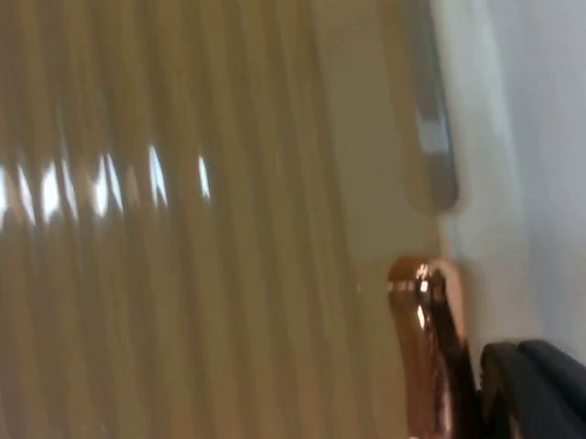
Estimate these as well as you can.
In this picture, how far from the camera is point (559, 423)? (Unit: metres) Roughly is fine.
around 0.08 m
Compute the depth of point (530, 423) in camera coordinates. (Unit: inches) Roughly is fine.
around 3 in
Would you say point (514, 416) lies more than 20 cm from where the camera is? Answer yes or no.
no
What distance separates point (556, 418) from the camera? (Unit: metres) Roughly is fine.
around 0.09 m
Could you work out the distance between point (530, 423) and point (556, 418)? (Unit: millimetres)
around 5 mm
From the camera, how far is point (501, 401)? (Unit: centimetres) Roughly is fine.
around 10 cm
